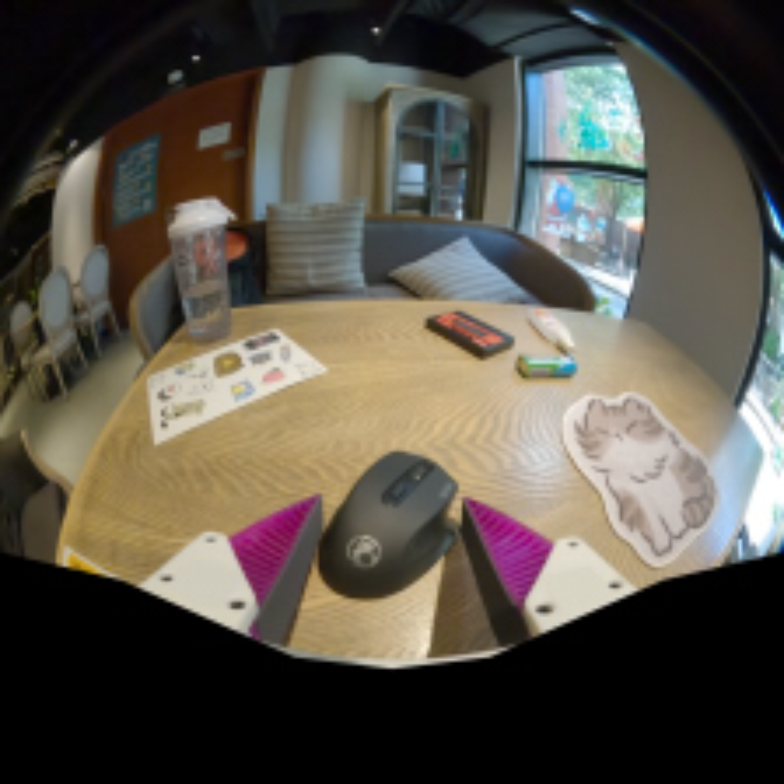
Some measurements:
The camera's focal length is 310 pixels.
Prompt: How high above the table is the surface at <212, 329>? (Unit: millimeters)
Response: 25

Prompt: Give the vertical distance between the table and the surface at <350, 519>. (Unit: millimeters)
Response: 35

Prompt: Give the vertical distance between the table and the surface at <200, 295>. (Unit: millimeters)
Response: 82

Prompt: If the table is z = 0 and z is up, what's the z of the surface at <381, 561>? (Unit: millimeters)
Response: 27

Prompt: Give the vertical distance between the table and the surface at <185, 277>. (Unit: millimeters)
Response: 115

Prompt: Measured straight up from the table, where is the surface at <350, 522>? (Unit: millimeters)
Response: 34

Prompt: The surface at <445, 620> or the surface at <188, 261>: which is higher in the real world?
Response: surface at <188, 261>

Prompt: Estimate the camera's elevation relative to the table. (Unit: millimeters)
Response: 197

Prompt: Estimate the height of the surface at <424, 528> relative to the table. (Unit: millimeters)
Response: 28

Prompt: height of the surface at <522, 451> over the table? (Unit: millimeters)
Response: 0

